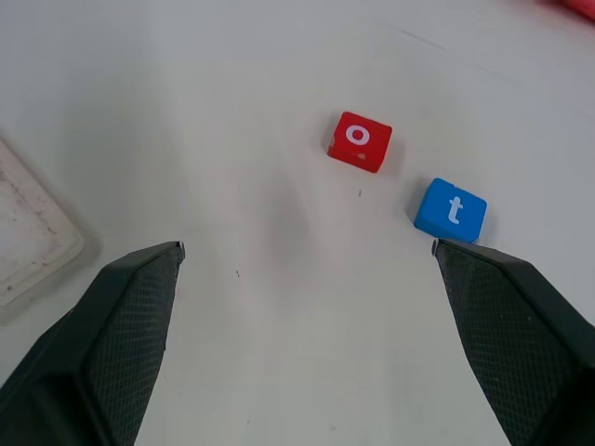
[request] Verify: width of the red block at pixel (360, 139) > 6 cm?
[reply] no
